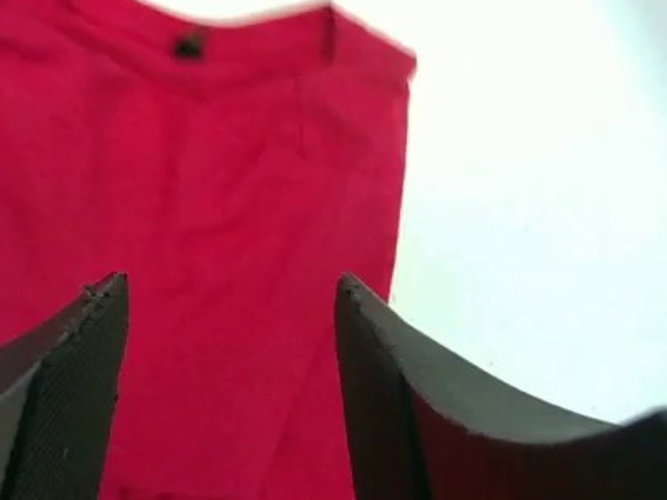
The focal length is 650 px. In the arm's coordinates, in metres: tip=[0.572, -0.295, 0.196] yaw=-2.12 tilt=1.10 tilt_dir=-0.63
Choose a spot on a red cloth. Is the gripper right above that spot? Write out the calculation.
Red cloth: at (229, 175)
Spot straight below the gripper: (181, 347)
Error right in the image ≈ 0.021 m
Error up in the image ≈ 0.086 m
Image right, in the arm's axes = (cos(yaw), sin(yaw)) = (cos(-2.12), sin(-2.12)) = (-0.522, -0.853)
Image up, in the arm's axes = (-sin(yaw), cos(yaw)) = (0.853, -0.522)
Move = error right × image right + error up × image up = 0.021 × (-0.522, -0.853) + 0.086 × (0.853, -0.522) = (0.062, -0.063) m
New position = tip + move = (0.572, -0.295) + (0.062, -0.063) = (0.634, -0.358) m
Length of the move = √(0.062² + (-0.063)²) = 0.088 m
Lined up (within 0.02 m)? 0.088 ≥ 0.02, so no
